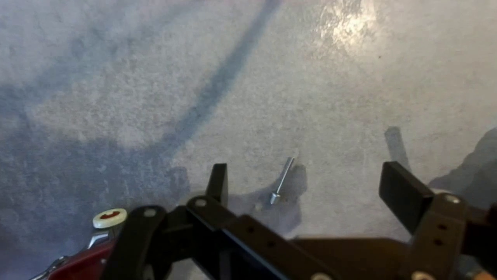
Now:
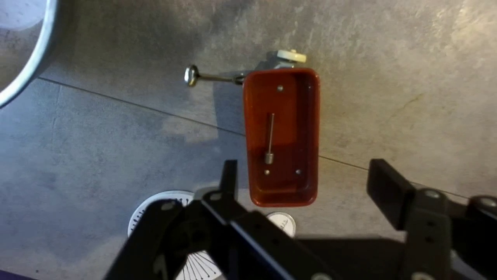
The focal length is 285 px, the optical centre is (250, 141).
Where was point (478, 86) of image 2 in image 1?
[307, 171]
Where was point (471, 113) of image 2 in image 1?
[313, 195]
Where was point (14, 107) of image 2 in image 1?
out of view
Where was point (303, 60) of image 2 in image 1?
[121, 219]
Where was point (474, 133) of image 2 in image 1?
[326, 210]
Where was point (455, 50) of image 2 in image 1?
[269, 150]
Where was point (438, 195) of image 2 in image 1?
on the gripper
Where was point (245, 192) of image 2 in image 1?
out of view
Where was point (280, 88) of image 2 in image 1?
[103, 261]
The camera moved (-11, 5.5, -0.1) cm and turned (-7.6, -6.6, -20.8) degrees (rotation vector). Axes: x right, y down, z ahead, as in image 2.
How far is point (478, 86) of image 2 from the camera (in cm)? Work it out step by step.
In image 1: (307, 171)
Lens distortion: small
Corrected for the turn = (307, 171) rotated by (7.6, 6.6, 20.8) degrees = (333, 159)
Shift in x = 333 - 478 = -145 px
Pixels from centre = 333 - 250 = 83 px
Depth = (focal length · move right - pixels from centre · move ahead) / shift = (285 · (-11) - 83 · (-0.1)) / (-145) = (-3135 - (-8.3)) / (-145) = -3126.7 / (-145) = 21.6 cm
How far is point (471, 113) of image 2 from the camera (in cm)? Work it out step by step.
In image 1: (313, 195)
Lens distortion: small
Corrected for the turn = (313, 195) rotated by (7.6, 6.6, 20.8) degrees = (329, 183)
Shift in x = 329 - 471 = -142 px
Pixels from centre = 329 - 250 = 79 px
Depth = (focal length · move right - pixels from centre · move ahead) / shift = (285 · (-11) - 79 · (-0.1)) / (-142) = (-3135 - (-7.9)) / (-142) = -3127.1 / (-142) = 22.0 cm
